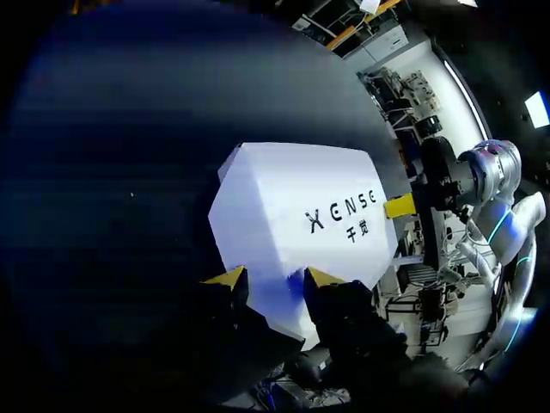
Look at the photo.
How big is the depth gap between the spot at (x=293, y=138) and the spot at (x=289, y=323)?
10.3 cm
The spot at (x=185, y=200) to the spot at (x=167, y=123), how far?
7.0 cm
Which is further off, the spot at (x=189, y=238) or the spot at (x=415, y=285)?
The spot at (x=415, y=285)
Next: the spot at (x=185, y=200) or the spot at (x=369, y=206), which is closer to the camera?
The spot at (x=185, y=200)
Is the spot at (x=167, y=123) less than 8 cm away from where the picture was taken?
No
